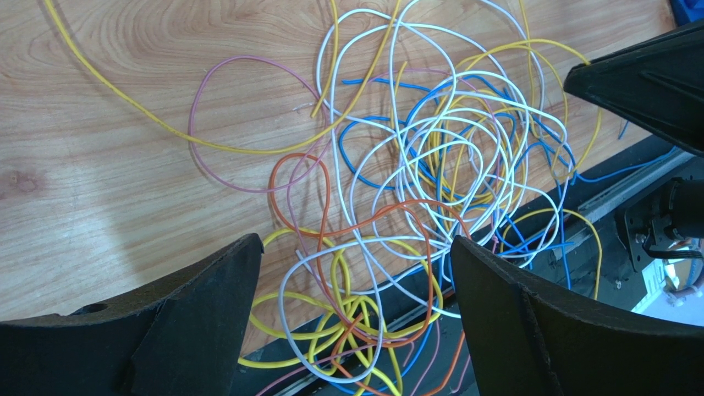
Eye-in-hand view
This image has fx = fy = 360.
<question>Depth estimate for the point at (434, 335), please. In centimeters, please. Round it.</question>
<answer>I'd estimate 25 cm.</answer>
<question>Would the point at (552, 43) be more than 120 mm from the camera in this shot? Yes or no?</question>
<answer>Yes.</answer>
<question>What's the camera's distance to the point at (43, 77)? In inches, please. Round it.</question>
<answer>6 in, roughly.</answer>
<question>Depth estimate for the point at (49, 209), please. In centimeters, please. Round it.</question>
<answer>Roughly 15 cm.</answer>
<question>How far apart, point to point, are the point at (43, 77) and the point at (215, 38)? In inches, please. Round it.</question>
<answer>My estimate is 3 in.</answer>
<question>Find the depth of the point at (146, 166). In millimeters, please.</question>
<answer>The point at (146, 166) sits about 168 mm away.</answer>
